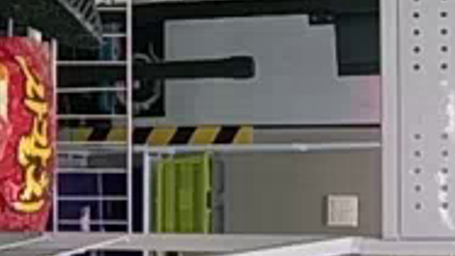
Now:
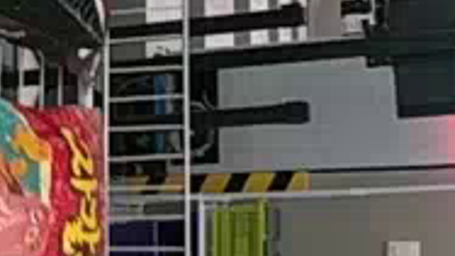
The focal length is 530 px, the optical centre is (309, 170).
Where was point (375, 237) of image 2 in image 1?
[316, 192]
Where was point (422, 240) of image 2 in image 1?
[359, 194]
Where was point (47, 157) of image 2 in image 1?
[4, 78]
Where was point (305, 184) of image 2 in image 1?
[249, 138]
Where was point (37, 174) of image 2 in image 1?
out of view
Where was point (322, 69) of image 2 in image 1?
[269, 26]
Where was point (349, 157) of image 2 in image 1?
[293, 113]
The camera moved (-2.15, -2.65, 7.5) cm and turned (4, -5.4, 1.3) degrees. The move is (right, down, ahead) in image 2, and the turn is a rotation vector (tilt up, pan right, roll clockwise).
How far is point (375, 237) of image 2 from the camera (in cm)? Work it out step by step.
In image 1: (316, 192)
Lens distortion: small
Corrected for the turn = (316, 192) rotated by (-4, 5.4, -1.3) degrees = (367, 229)
Disparity in x = 367 - 375 = -8 px, too small to triangulate
Estimated depth ≈ 209.1 cm
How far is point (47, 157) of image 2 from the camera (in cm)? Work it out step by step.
In image 1: (4, 78)
Lens distortion: small
Corrected for the turn = (4, 78) rotated by (-4, 5.4, -1.3) degrees = (68, 125)
Disparity in y = 125 - 157 = -32 px
Pixels from centre = 125 - 170 = -45 px
Depth = (focal length * move down - pixels from centre * move ahead) / disparity = (530 * (-2.65) - (-45) * 7.5) / (-32) = (-1404.5 - (-337.5)) / (-32) = -1067 / (-32) = 33.3 cm
